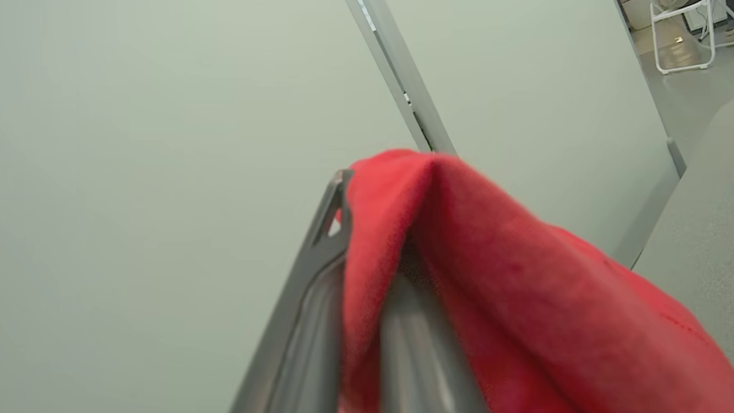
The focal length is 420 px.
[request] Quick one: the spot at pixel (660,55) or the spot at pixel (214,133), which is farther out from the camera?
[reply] the spot at pixel (660,55)
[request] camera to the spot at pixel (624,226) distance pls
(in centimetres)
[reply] about 112.1 centimetres
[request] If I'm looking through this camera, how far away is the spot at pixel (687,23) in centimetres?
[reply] about 307.9 centimetres
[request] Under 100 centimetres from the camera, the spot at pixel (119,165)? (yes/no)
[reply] yes
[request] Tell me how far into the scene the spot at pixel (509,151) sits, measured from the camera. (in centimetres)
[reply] about 89.1 centimetres
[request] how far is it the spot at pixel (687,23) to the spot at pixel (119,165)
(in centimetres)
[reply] about 407.1 centimetres
